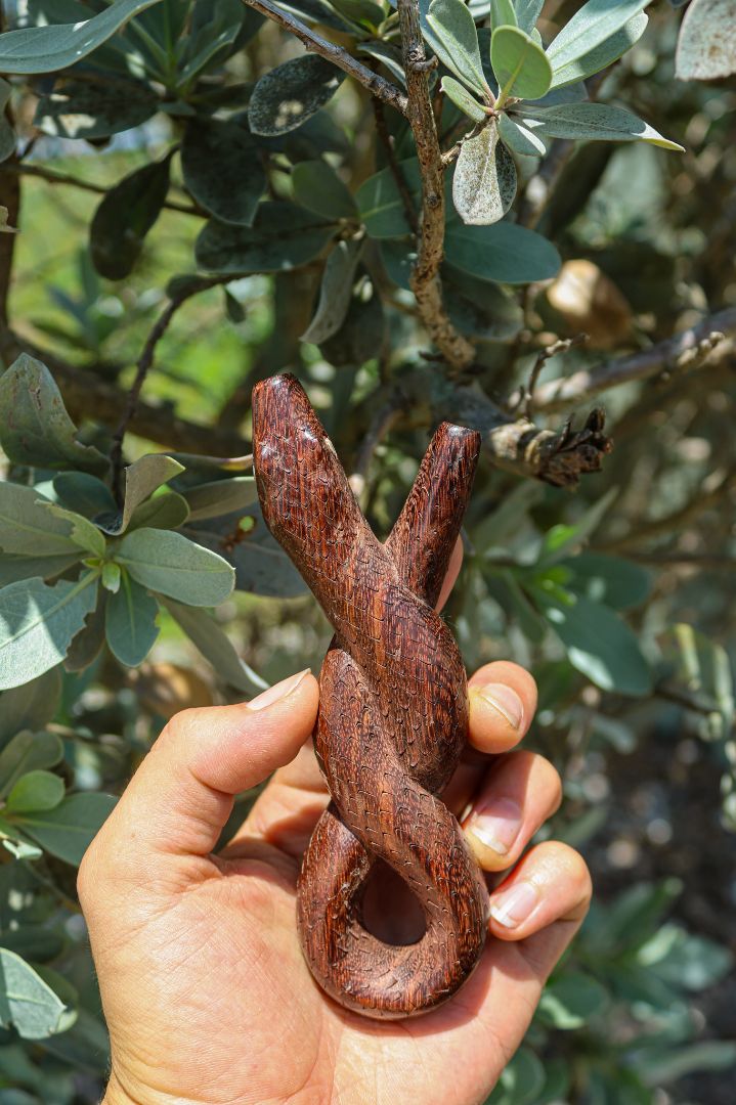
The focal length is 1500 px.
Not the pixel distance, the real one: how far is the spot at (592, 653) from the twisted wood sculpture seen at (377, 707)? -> ~125 mm
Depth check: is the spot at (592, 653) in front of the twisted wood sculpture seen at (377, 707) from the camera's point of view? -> no
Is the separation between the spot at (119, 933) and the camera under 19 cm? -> no
